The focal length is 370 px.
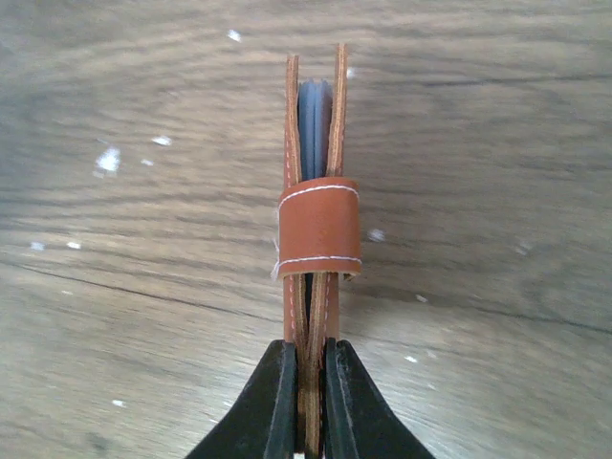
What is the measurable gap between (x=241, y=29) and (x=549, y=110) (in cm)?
16.7

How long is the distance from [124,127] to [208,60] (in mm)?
69

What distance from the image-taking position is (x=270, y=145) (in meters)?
0.202

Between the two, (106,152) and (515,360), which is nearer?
(515,360)

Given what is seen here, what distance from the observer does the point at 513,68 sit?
0.167 m

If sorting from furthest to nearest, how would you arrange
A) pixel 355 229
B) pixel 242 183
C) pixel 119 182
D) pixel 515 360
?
pixel 119 182 > pixel 242 183 > pixel 515 360 > pixel 355 229

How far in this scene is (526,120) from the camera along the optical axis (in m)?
0.163

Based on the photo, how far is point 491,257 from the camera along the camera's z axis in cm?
16.1

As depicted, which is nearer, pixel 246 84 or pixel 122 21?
pixel 246 84

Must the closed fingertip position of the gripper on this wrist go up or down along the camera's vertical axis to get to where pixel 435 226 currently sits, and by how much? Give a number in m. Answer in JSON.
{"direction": "up", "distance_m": 0.036}

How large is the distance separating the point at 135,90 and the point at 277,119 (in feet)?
0.343

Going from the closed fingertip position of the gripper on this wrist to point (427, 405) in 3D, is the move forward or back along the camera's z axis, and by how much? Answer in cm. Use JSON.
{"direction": "forward", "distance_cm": 6.7}

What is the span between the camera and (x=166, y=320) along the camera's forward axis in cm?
21.0

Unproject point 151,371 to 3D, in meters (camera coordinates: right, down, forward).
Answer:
(-0.086, 0.080, 0.209)

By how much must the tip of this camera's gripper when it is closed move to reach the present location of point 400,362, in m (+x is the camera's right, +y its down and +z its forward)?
(0.042, 0.026, 0.073)

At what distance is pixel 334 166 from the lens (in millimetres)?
92

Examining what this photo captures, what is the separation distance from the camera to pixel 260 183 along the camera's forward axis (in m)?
0.201

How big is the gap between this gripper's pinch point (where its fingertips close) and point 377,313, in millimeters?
85

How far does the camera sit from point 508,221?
0.161 metres

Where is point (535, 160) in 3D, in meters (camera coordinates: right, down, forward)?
(0.100, -0.030, 0.160)

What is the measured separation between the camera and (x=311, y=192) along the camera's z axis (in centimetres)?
8.5

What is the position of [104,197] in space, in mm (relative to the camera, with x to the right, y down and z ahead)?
(-126, -20, 235)

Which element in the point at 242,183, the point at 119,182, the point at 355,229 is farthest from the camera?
the point at 119,182

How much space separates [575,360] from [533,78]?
0.120 m

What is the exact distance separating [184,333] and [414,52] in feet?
0.623

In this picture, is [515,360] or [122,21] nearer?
[515,360]

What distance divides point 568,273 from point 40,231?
30.3cm
